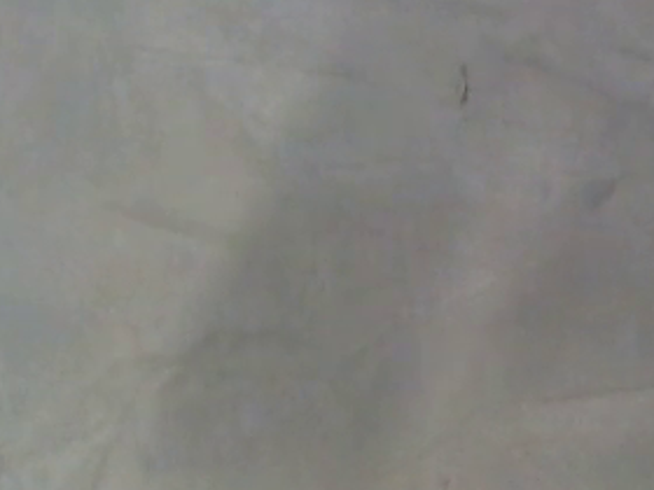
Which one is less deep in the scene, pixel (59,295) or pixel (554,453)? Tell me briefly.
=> Weighing pixel (59,295) against pixel (554,453) for camera distance, the nearer is pixel (554,453).
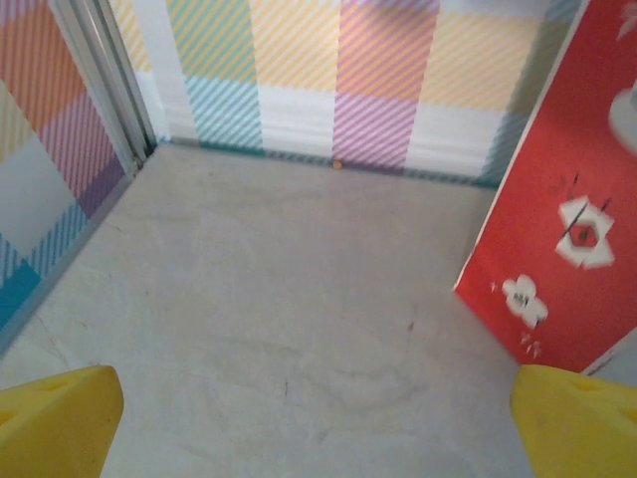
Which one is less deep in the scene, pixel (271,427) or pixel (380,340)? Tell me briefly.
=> Weighing pixel (271,427) against pixel (380,340) for camera distance, the nearer is pixel (271,427).
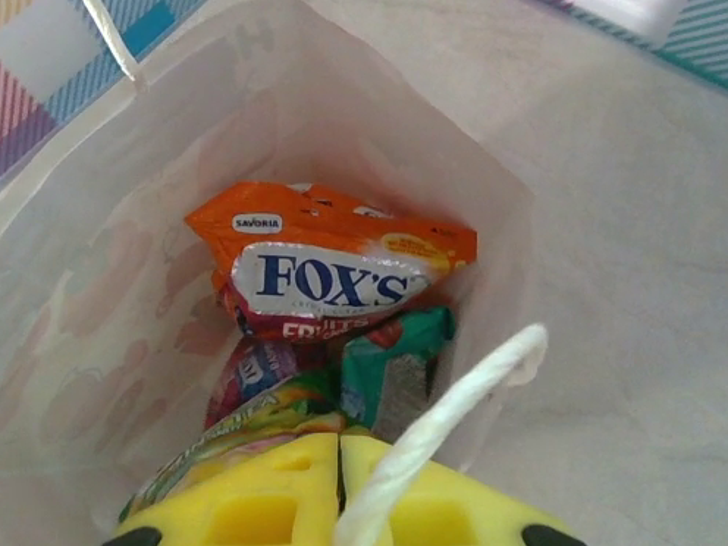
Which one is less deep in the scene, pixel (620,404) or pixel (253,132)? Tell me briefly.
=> Weighing pixel (620,404) against pixel (253,132) for camera distance, the nearer is pixel (253,132).
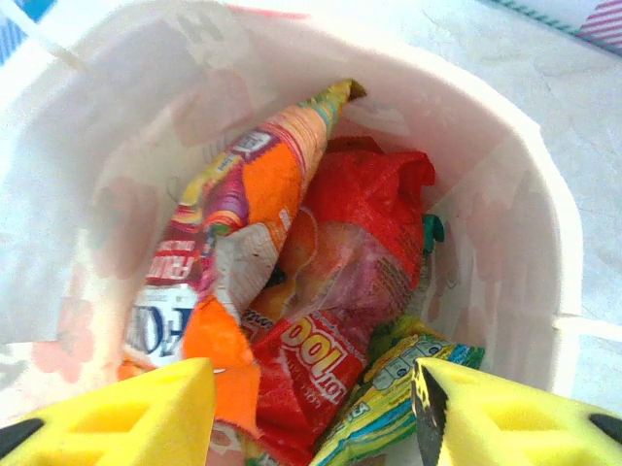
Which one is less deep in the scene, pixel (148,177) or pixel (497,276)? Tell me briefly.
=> Weighing pixel (148,177) against pixel (497,276) for camera distance, the nearer is pixel (497,276).
